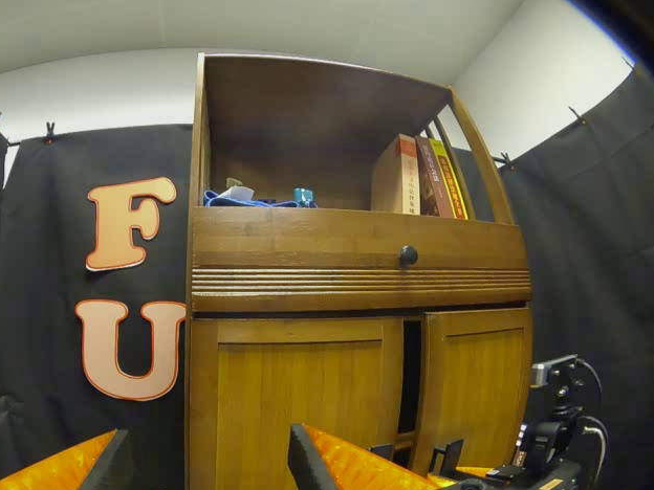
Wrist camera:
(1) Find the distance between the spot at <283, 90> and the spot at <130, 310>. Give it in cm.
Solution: ~76.5 centimetres.
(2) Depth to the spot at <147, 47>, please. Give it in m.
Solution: ~1.843 metres.
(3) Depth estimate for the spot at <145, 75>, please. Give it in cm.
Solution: ~170.0 centimetres.
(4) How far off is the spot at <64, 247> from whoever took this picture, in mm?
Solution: ~754 millimetres.
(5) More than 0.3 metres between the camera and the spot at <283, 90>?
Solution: Yes.
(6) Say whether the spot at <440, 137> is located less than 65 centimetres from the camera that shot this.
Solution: No.
